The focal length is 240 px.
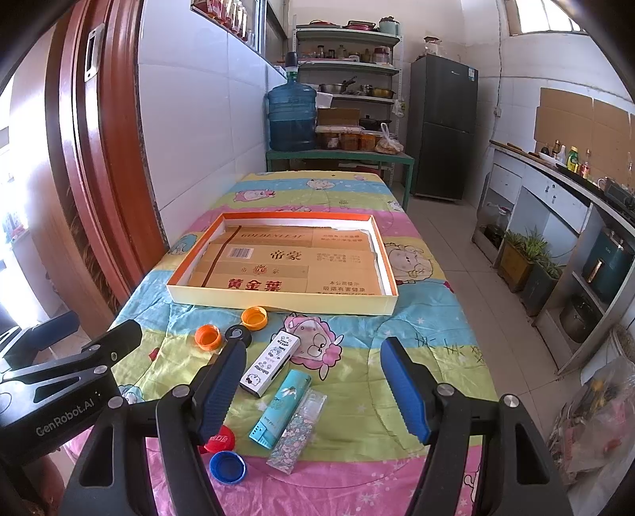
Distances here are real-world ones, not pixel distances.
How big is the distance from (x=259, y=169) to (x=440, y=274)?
3.250 ft

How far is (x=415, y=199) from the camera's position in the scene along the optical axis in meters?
2.11

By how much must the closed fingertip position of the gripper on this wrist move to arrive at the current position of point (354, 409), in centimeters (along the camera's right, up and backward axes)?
(3.5, -8.5, -6.9)

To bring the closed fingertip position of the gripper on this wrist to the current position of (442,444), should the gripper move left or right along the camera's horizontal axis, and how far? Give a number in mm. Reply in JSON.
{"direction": "right", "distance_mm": 35}

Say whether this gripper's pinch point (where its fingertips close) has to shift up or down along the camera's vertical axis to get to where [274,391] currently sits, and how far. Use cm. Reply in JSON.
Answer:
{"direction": "down", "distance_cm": 7.2}

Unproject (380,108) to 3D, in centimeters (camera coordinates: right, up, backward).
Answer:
(66.3, 170.8, -197.5)

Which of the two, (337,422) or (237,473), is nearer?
(237,473)

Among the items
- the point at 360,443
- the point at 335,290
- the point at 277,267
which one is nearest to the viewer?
the point at 360,443

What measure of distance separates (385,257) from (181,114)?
51.6cm

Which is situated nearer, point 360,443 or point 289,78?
point 360,443

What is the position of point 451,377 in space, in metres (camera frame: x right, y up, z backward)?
(0.147, -0.107, -0.217)

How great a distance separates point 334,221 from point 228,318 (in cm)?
27.4

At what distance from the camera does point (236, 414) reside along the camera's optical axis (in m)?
0.19

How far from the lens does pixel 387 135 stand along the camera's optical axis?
114.2 centimetres

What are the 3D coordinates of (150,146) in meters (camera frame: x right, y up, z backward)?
(-0.297, 0.237, -0.318)

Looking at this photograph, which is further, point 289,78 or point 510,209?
point 510,209

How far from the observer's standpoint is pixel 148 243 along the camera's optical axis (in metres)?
0.37

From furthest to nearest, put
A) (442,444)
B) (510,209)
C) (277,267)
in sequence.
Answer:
1. (510,209)
2. (277,267)
3. (442,444)

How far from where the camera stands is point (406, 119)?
1.90 metres

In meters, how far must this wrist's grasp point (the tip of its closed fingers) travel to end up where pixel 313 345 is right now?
0.14

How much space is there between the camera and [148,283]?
1.093 feet

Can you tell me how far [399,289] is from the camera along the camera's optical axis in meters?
0.33

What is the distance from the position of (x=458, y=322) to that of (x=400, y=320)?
3.31 inches

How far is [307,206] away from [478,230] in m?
1.48

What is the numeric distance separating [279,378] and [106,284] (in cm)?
49.1

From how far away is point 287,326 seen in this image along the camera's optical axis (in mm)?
278

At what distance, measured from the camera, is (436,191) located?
209.1 centimetres
